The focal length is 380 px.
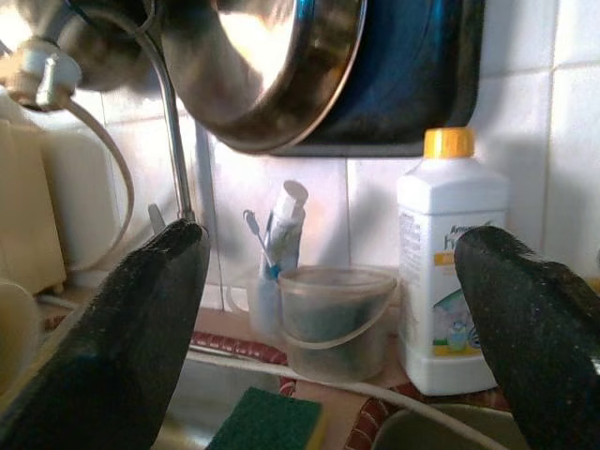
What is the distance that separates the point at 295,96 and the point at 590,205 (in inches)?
11.15

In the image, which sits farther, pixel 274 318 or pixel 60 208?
pixel 60 208

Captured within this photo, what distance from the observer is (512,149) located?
1.153 ft

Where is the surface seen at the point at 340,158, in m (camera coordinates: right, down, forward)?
(0.044, -0.068, 0.424)

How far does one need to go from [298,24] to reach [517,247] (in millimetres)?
286

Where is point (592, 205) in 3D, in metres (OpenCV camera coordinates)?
(0.259, -0.012, 0.334)

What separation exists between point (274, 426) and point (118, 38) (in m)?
0.433

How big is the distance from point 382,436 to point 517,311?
28.9cm

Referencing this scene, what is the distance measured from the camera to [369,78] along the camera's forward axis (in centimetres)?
34.2

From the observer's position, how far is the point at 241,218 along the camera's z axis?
494 millimetres

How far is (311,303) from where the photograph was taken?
33.7 cm

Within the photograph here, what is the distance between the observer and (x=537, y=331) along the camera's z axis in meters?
0.068

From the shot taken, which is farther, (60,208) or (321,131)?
(60,208)

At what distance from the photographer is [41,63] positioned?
30.3 centimetres

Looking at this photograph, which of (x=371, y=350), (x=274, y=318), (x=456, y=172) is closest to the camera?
(x=456, y=172)

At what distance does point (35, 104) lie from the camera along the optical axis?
0.323 meters

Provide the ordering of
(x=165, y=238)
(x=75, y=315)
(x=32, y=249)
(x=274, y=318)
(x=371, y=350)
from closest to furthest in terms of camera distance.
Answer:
(x=75, y=315) < (x=165, y=238) < (x=371, y=350) < (x=274, y=318) < (x=32, y=249)

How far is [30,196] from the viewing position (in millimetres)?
579

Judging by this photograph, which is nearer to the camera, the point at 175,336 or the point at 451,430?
the point at 175,336

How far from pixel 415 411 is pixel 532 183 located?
0.231 m

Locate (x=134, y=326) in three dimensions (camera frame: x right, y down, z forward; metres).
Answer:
(-0.027, 0.017, 0.060)

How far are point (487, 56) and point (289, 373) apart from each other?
0.351 m

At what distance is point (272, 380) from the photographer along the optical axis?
1.243 ft
